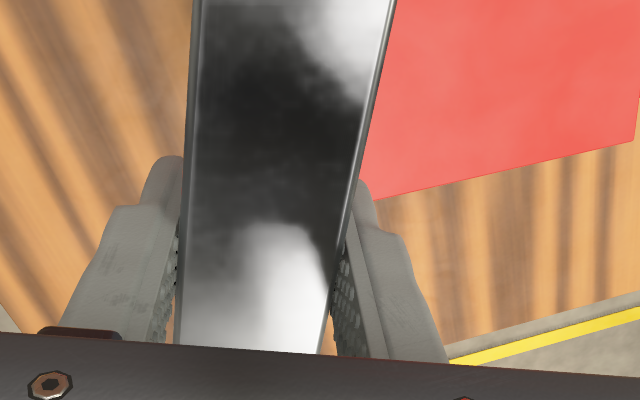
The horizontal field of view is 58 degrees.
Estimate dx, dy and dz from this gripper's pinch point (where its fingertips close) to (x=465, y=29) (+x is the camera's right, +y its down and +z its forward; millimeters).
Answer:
(88, -83, 123)

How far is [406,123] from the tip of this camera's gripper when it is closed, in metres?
0.16

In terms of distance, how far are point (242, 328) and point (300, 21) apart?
0.07 metres

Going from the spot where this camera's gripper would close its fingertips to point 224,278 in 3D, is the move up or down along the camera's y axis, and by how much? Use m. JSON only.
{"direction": "down", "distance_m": 0.018}

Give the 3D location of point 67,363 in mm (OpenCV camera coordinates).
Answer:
(-30, 20, 69)

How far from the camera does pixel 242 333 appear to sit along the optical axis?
137 millimetres

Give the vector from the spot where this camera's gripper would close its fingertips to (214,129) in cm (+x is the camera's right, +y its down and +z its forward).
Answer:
(-0.4, -1.3, -5.2)

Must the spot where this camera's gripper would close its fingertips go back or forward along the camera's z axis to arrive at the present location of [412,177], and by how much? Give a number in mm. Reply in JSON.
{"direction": "forward", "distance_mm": 163}

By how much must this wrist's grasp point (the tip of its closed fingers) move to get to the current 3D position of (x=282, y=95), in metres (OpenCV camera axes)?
(0.010, -0.019, -0.054)

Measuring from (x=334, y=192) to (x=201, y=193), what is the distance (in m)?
0.03

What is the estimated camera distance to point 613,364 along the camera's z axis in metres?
2.02

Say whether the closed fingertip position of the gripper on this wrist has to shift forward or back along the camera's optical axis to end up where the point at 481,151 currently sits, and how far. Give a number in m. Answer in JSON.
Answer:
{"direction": "forward", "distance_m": 0.161}

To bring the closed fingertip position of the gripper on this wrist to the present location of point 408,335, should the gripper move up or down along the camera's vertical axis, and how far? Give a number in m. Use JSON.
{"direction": "down", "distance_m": 0.025}

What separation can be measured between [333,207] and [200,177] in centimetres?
2.8

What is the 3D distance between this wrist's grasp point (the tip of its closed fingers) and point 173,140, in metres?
0.28

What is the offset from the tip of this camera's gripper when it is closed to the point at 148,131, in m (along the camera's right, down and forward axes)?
(-0.106, -0.049, 0.253)

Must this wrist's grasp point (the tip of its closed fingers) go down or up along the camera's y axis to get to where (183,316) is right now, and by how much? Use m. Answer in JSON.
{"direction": "down", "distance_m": 0.027}

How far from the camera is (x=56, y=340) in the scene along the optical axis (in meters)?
0.07

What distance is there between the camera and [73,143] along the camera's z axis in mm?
413

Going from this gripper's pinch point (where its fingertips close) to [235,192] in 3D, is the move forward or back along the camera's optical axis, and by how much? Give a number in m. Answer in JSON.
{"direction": "back", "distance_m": 0.045}
